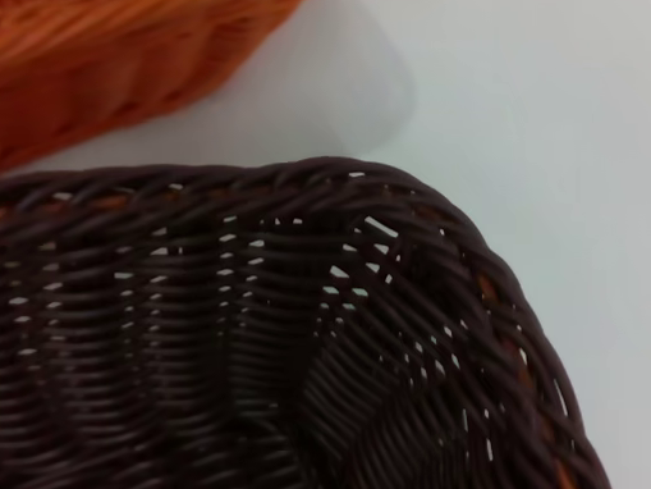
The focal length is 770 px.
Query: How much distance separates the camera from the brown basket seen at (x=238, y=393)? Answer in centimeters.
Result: 23.8 cm
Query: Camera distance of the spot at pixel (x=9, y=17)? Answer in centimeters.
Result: 18.3 cm
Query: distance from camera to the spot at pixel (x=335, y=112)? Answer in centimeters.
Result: 30.2 cm
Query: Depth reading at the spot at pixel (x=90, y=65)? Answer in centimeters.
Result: 22.4 cm
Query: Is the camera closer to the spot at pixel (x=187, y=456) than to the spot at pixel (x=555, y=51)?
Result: Yes
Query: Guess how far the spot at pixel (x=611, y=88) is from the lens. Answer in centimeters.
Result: 33.3 cm
